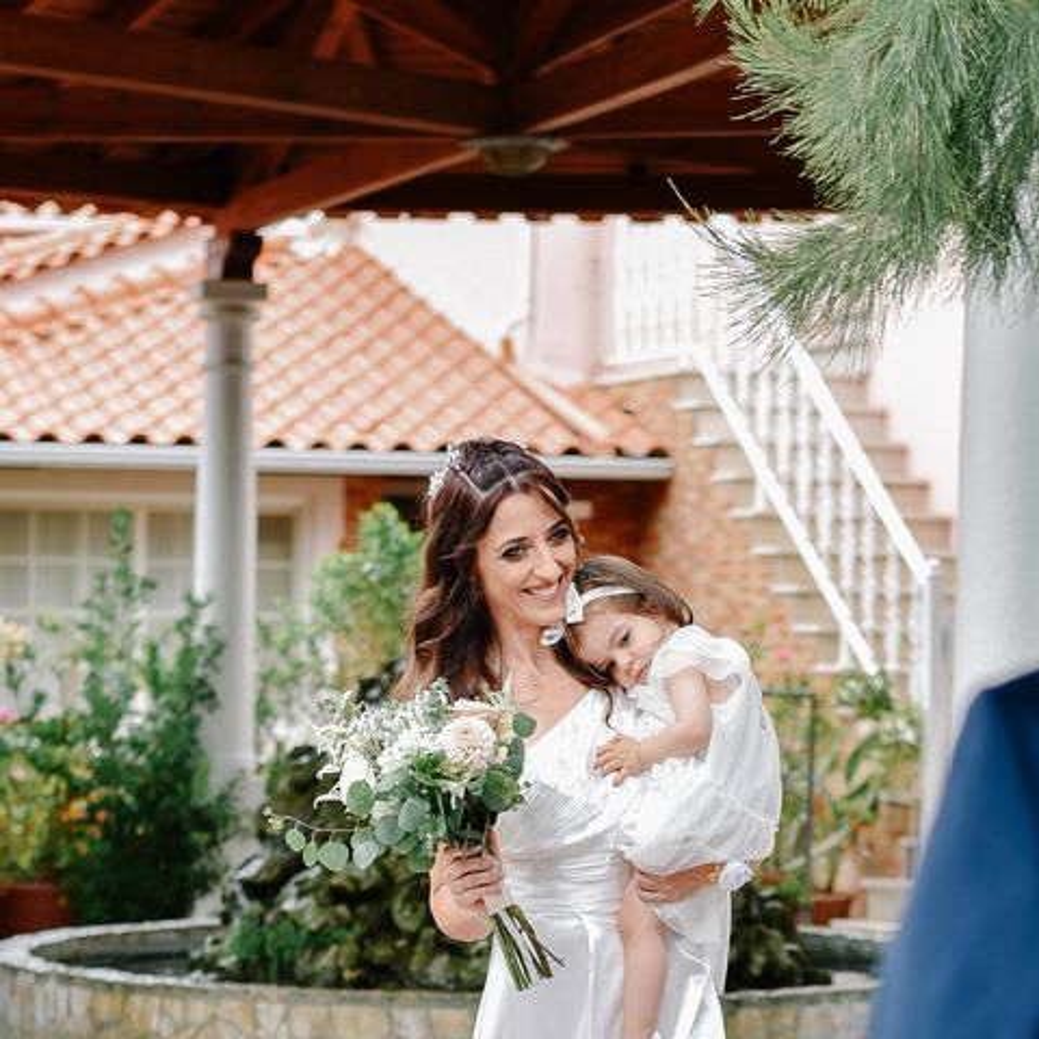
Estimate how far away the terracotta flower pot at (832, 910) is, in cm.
1288.3
